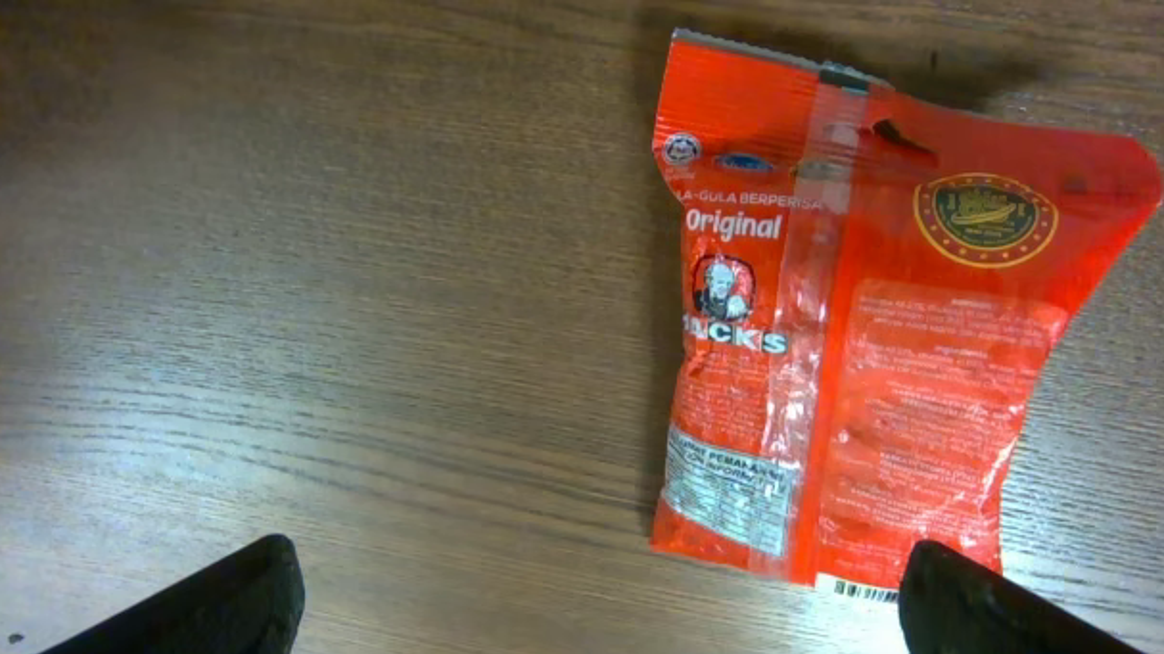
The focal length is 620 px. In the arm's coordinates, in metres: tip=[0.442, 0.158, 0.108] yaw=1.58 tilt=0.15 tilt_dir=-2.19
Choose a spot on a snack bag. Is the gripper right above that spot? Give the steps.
Snack bag: at (907, 229)
Spot straight below the gripper: (643, 333)
Error right in the picture ≈ 0.061 m
Error up in the picture ≈ 0.042 m
Picture right, in the arm's axes = (cos(yaw), sin(yaw)) = (cos(1.58), sin(1.58)) = (-0.009, 1.000)
Picture up, in the arm's axes = (-sin(yaw), cos(yaw)) = (-1.000, -0.009)
Move = error right × picture right + error up × picture up = 0.061 × (-0.009, 1.000) + 0.042 × (-1.000, -0.009) = (-0.043, 0.061) m
Goal = tip + move = (0.442, 0.158) + (-0.043, 0.061) = (0.399, 0.219) m
Distance to move = √((-0.043)² + 0.061²) = 0.075 m
Lined up (within 0.02 m)? 0.075 ≥ 0.02, so no
